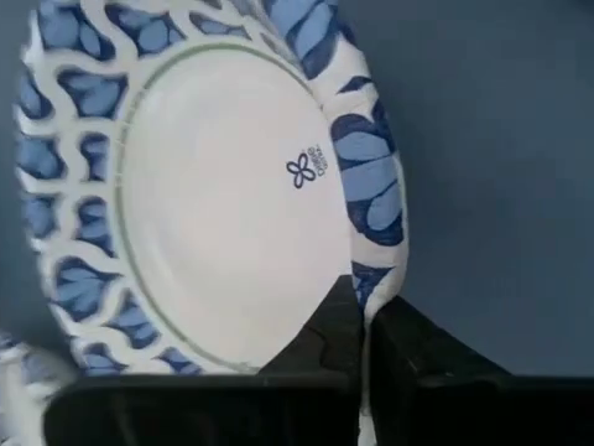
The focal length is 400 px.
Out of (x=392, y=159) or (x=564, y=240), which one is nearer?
(x=392, y=159)

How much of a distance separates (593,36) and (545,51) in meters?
0.015

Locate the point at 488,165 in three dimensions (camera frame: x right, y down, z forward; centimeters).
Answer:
(7.6, -2.3, 15.5)

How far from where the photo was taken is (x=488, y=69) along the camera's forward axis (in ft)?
0.492

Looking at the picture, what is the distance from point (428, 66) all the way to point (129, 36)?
0.382ft

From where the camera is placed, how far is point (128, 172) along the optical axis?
0.575ft

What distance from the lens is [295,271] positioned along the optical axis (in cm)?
14.1

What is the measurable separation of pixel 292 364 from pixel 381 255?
1.28 inches

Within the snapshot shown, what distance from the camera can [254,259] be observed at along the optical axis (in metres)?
0.151

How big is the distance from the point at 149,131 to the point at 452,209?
0.425 ft

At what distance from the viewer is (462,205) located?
162 mm

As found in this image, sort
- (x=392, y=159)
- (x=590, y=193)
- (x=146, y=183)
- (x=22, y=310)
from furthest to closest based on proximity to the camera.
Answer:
(x=22, y=310) > (x=146, y=183) > (x=590, y=193) > (x=392, y=159)

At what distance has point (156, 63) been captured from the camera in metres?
0.157

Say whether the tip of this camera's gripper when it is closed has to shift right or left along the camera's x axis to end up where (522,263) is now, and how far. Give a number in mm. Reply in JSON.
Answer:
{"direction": "right", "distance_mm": 73}

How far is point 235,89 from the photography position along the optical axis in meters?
0.145

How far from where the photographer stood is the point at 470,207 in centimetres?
16.1

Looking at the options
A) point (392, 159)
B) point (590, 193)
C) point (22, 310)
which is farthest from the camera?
point (22, 310)

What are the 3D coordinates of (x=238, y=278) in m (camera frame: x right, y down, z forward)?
(-0.022, 0.021, 0.156)

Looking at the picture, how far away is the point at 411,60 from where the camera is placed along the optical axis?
163 mm

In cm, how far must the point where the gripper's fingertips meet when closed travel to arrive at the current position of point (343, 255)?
2.2

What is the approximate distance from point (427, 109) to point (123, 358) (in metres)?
0.158

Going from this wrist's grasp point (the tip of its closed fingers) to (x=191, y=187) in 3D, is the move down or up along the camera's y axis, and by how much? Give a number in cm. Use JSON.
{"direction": "up", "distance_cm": 3.3}

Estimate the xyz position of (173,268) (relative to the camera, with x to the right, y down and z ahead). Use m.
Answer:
(-0.051, 0.019, 0.171)

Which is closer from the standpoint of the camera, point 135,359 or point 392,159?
point 392,159

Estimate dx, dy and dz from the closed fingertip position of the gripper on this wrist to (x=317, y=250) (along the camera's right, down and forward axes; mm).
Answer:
(-10, -10, 27)

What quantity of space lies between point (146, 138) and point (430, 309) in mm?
142

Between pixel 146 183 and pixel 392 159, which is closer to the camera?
pixel 392 159
